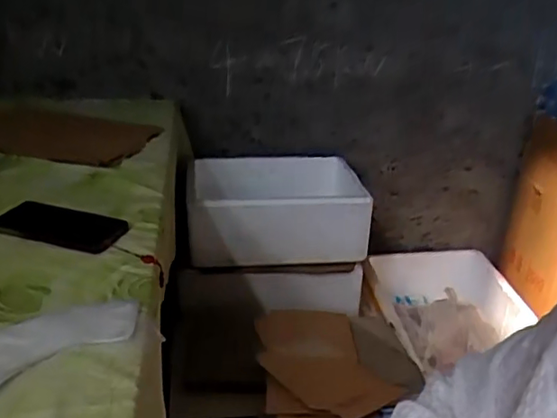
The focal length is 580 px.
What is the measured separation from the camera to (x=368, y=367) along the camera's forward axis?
100.8 centimetres

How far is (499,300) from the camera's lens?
5.105 feet

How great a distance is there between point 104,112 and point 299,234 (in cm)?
47.5

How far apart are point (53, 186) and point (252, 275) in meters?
0.515

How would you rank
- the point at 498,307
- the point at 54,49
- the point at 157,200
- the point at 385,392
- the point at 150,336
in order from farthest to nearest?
the point at 498,307
the point at 54,49
the point at 385,392
the point at 157,200
the point at 150,336

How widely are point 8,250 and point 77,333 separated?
207 millimetres

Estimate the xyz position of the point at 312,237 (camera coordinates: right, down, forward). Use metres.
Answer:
(0.073, 0.061, 1.248)

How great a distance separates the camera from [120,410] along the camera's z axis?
48.8cm

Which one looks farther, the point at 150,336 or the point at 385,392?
the point at 385,392

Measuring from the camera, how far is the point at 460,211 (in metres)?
1.733

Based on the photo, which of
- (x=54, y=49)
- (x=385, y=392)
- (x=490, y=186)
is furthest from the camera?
(x=490, y=186)

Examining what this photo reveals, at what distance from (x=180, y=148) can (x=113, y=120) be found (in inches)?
5.73

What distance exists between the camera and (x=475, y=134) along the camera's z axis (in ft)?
5.269

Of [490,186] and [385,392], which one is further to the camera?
[490,186]

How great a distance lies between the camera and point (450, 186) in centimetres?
169.4

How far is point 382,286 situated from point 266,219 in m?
0.542

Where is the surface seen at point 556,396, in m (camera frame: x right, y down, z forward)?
(0.120, 0.081, 0.250)

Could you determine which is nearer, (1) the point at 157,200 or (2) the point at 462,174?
(1) the point at 157,200

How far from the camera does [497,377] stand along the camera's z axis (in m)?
0.339

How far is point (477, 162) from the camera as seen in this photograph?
1.680 m

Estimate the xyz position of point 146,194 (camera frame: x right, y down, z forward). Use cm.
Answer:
(-19.7, -2.2, 86.3)

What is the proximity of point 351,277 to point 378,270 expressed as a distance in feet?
1.059

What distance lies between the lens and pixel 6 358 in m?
0.526
